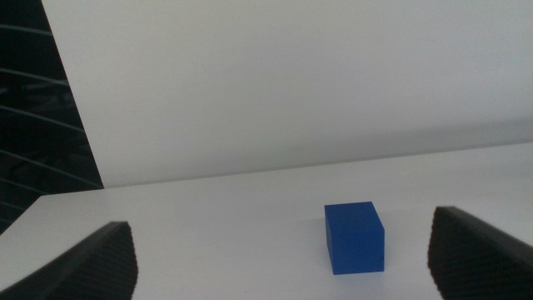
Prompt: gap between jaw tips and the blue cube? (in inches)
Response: Around 9.9 inches to the blue cube.

